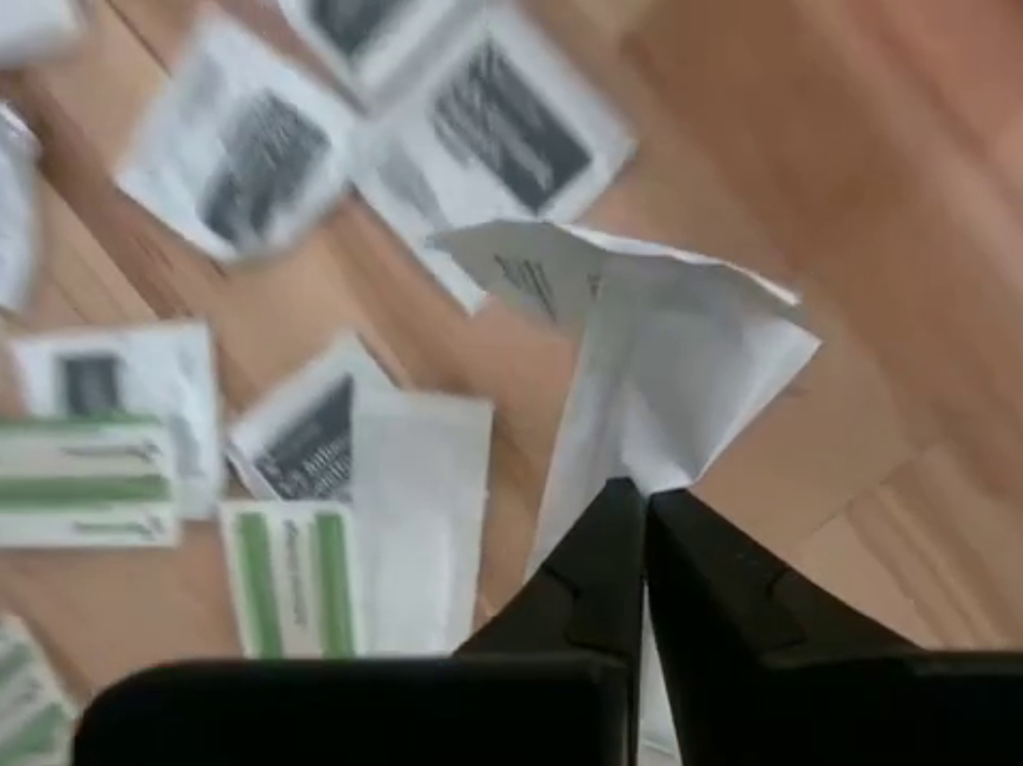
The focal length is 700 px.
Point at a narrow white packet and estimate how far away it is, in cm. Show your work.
Position in the image: (236, 170)
Opposite edges: (178, 231), (298, 70)
Apparent size = sqrt((298 - 178)**2 + (231 - 70)**2) = 201 px
Actual size ~ 5.1 cm
Distance = focal length * actual size / apparent size = 700 * 5.1 / 201 = 17.8 cm
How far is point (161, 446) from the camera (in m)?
0.183
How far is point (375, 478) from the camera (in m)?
0.177
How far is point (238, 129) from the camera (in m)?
0.171
